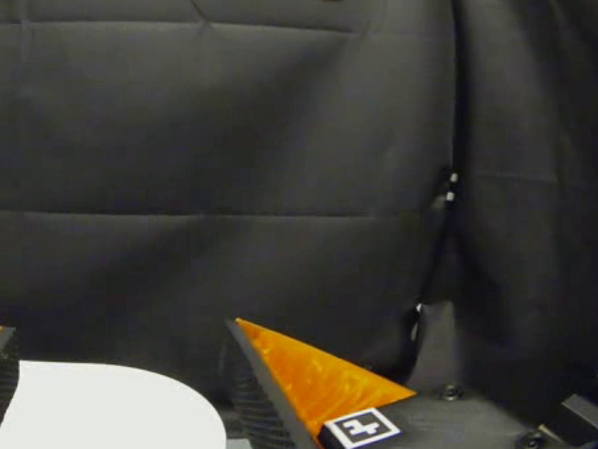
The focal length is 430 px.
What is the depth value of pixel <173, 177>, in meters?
0.728 meters
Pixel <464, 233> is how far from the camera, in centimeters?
91.9 centimeters
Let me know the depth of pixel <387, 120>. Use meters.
0.857 meters
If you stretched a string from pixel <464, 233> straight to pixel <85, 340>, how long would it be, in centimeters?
81.8 centimeters
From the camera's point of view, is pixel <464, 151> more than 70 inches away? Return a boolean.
false
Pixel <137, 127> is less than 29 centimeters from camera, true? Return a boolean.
false
